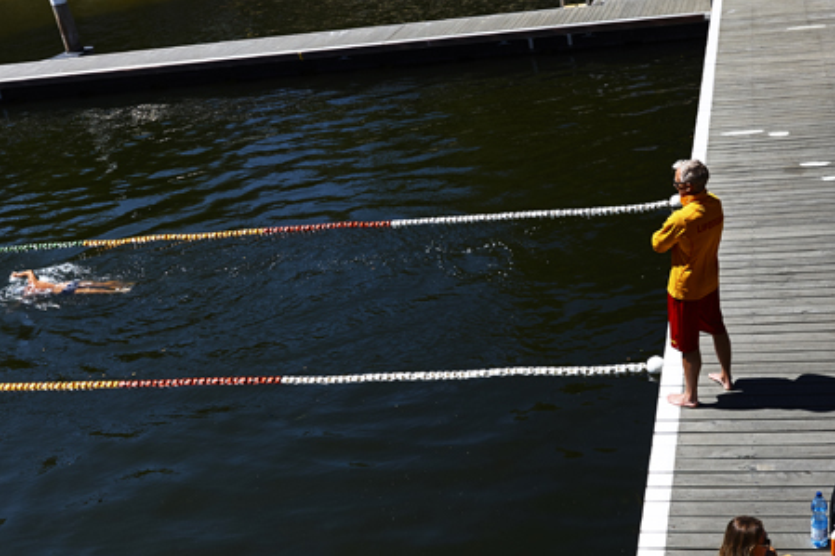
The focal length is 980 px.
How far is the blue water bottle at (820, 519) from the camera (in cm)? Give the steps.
Edges: (819, 490), (819, 548)
Actual span ≈ 34.9 cm
Span in the image = 548 − 490 = 58 px
Depth = focal length × actual span / span in the image = 980 × 34.9 / 58 = 589.7 cm
